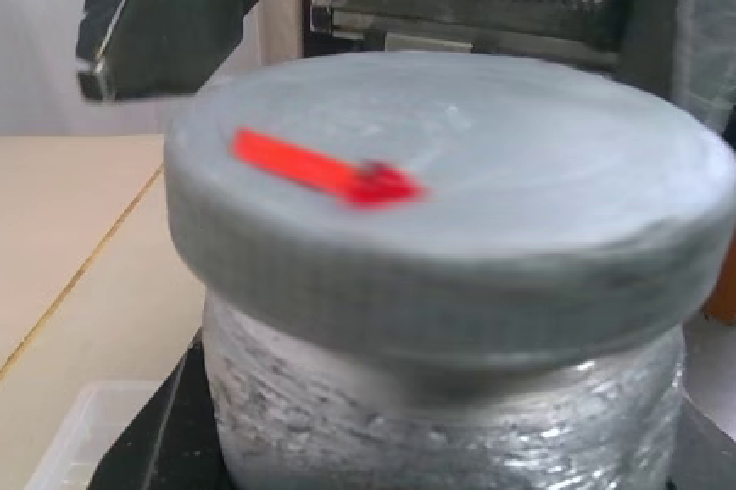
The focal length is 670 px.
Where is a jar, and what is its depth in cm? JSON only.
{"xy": [480, 414], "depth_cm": 5.3}
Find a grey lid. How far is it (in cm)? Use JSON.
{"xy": [579, 275], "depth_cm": 5.2}
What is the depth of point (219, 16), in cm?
10.7
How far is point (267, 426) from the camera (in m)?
0.06
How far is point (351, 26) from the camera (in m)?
0.12
